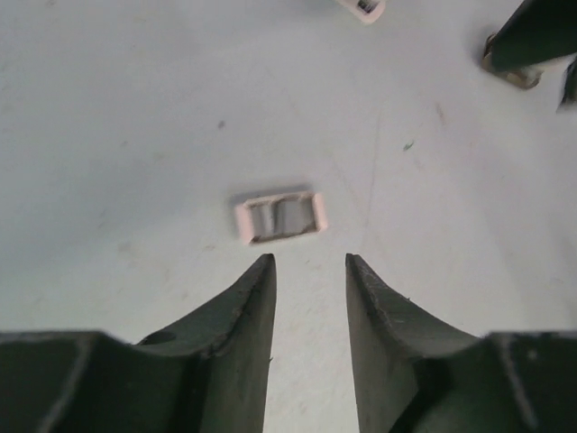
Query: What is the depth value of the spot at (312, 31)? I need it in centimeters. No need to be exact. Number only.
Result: 33
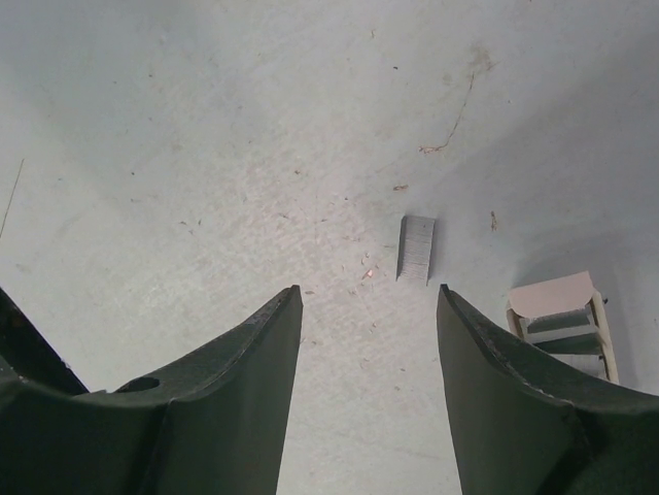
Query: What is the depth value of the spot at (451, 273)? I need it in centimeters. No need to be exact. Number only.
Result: 17
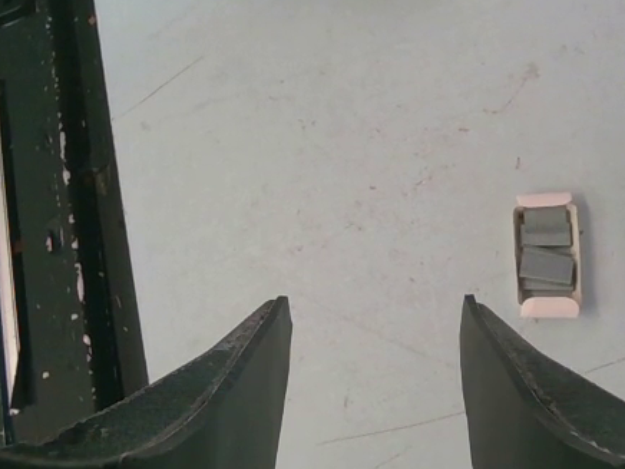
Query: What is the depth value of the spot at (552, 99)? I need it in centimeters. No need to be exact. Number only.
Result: 34
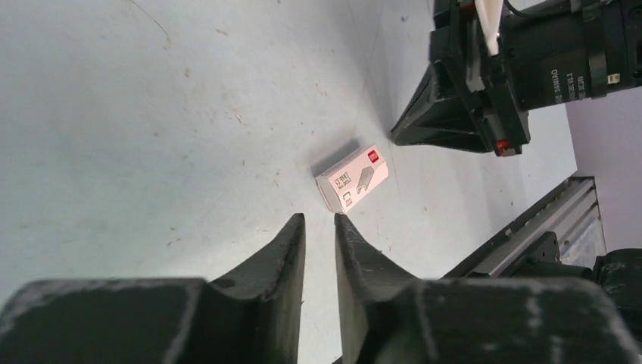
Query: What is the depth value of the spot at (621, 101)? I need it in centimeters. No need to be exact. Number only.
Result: 52
